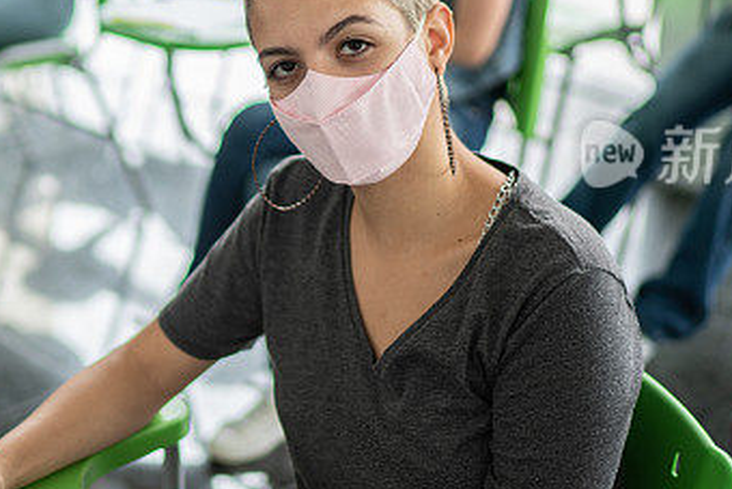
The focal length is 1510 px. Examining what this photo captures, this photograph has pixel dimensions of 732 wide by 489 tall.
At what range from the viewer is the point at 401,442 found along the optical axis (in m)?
1.50

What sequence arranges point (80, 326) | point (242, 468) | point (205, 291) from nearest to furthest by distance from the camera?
point (205, 291) < point (242, 468) < point (80, 326)

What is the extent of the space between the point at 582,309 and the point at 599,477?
153 millimetres

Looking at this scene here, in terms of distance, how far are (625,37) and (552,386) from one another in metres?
2.70

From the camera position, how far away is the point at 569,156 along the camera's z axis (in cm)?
457

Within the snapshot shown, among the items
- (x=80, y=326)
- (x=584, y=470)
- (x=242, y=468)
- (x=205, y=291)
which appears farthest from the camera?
(x=80, y=326)

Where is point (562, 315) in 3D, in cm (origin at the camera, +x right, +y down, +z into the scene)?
(18, 6, 140)

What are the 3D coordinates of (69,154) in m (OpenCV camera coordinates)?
(-0.90, -0.27, 4.53)

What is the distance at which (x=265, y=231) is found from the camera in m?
1.63

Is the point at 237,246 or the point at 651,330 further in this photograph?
the point at 651,330

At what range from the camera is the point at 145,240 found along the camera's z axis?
3965 mm

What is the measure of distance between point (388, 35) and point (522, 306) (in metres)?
0.28

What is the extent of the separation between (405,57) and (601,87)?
3.76 meters

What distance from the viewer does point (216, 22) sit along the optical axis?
3.33 m

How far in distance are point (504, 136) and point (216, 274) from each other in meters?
3.09

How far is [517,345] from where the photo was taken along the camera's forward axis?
1416 millimetres

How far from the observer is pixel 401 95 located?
1444 millimetres

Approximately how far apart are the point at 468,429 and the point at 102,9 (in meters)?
2.49

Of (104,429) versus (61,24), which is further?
(61,24)

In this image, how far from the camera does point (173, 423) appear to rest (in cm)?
171

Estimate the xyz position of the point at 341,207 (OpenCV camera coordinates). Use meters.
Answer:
(-0.03, -0.04, 1.59)

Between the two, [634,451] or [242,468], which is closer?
[634,451]

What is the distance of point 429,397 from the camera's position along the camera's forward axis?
149 cm
